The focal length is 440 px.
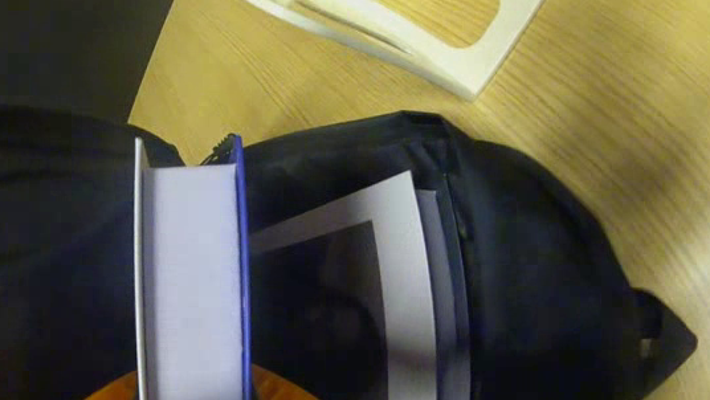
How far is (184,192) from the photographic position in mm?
121

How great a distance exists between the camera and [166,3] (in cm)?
49.3

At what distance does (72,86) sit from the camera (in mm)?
495

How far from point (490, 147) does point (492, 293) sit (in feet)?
0.251

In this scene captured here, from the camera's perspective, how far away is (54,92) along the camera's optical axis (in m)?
0.479

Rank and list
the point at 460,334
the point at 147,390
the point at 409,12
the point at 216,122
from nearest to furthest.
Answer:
the point at 147,390 → the point at 460,334 → the point at 409,12 → the point at 216,122

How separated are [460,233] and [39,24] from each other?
21.04 inches

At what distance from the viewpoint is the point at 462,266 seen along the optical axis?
0.194 meters

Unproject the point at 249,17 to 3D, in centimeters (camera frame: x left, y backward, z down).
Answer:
(8.8, -37.7, -20.2)

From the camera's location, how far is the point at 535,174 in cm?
19.0

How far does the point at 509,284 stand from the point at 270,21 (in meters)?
0.313

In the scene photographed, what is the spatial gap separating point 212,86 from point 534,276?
0.378m

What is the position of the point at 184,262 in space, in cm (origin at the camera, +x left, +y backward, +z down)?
(4.8, -11.5, 2.1)

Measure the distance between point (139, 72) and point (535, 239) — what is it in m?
0.598

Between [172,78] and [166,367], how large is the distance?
0.490 metres

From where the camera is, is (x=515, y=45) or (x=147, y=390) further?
(x=515, y=45)

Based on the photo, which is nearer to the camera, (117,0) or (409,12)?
(409,12)

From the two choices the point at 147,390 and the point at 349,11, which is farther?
the point at 349,11

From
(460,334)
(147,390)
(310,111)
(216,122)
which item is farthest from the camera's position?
(216,122)

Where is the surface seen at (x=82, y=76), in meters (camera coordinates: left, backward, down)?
(0.371, -0.494, -0.209)

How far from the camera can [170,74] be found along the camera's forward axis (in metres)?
0.500

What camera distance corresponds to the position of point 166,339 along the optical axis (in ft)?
0.349

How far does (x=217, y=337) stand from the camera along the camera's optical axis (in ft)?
0.370
